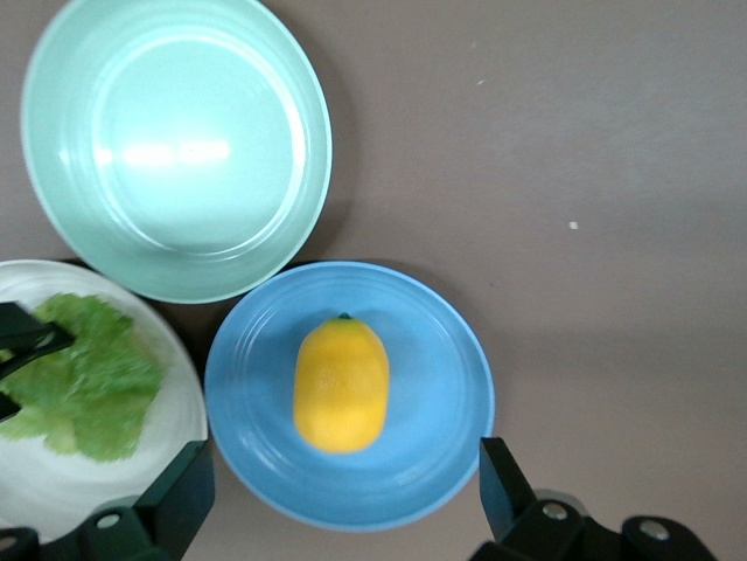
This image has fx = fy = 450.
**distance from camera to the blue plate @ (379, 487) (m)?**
0.335 m

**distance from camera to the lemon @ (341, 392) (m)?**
0.271 m

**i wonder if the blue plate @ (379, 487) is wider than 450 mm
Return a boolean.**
false

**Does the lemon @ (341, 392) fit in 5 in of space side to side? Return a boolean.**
true

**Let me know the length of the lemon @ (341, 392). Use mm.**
87 mm

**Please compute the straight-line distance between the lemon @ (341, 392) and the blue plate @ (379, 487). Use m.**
0.111 m

